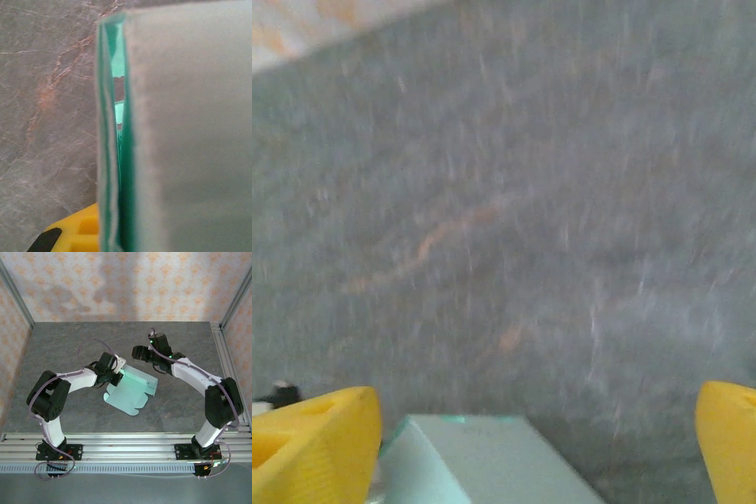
Relative to where the gripper currently aims, the box at 472,462 lies 2.6 centimetres left and 8.0 centimetres down.
The gripper's remaining advance to be level with the box at 472,462 is 4.4 centimetres.
